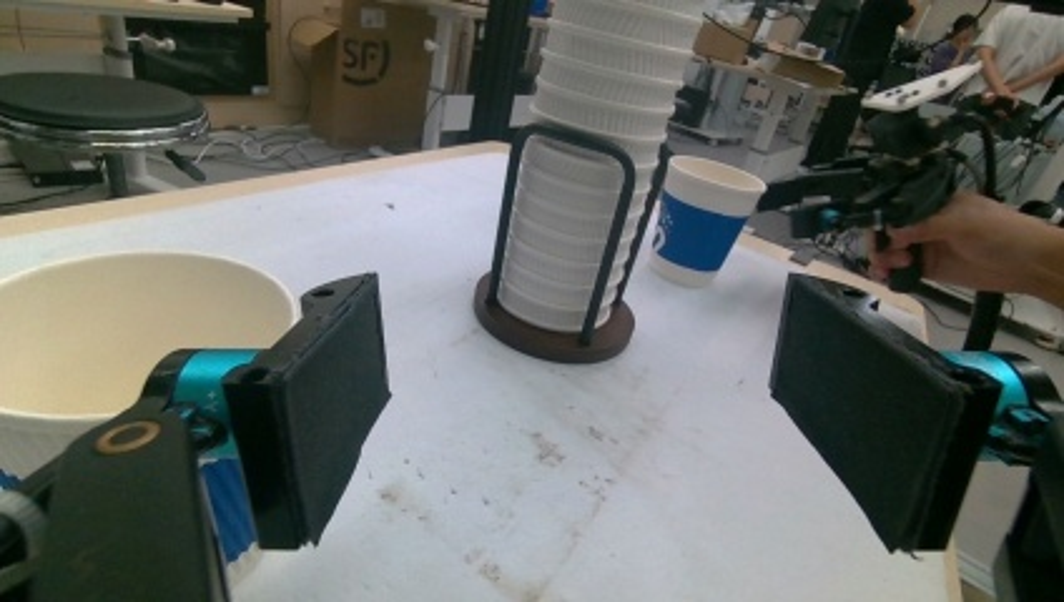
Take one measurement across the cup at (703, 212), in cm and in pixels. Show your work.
Actual span ≈ 10.8 cm
Edges: (681, 281), (720, 164)
Span in pixels = √((720 - 681)² + (281 - 164)²) = 123 px
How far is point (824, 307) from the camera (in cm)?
8.8
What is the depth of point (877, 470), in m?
0.08
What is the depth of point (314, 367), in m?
0.07
